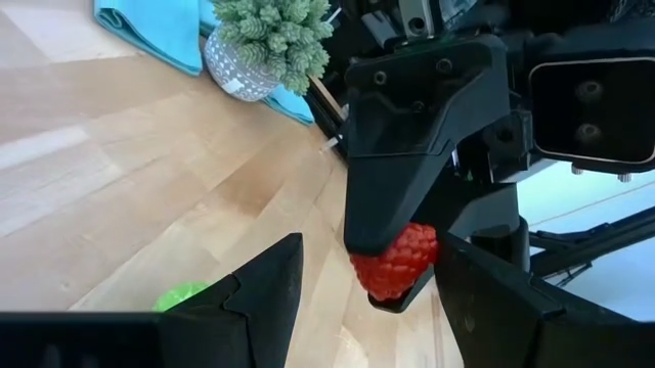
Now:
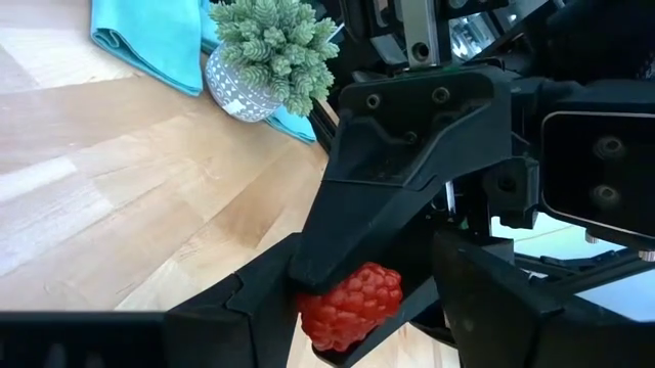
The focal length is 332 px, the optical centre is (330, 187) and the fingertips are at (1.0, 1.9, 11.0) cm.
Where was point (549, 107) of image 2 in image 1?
[534, 61]
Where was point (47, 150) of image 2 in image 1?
[60, 119]
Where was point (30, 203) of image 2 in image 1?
[47, 165]
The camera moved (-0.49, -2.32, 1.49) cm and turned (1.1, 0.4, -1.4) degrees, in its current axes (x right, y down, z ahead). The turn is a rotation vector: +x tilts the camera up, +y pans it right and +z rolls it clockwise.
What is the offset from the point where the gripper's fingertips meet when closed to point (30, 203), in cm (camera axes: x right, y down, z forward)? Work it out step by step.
In image 1: (47, 165)
Lens distortion: small
Corrected for the turn = (47, 165) rotated by (-1.1, -0.4, 1.4) degrees = (44, 164)
Disparity in y = 164 - 203 = -39 px
Pixels from centre = 164 - 187 = -23 px
Depth = (focal length * move down - pixels from centre * move ahead) / disparity = (332 * (-2.32) - (-23) * 1.49) / (-39) = (-770.24 - (-34.27)) / (-39) = -735.97 / (-39) = 18.9 cm
Right of the camera ~ -17.3 cm
Down from the camera ~ 1.0 cm
Offset = (right, down, depth) - fingertips = (-17.3, 1.0, 18.9) - (1.0, 1.9, 11.0) = (-18.3, -0.9, 7.9) cm
Would the fingertips close on that exact spot? no
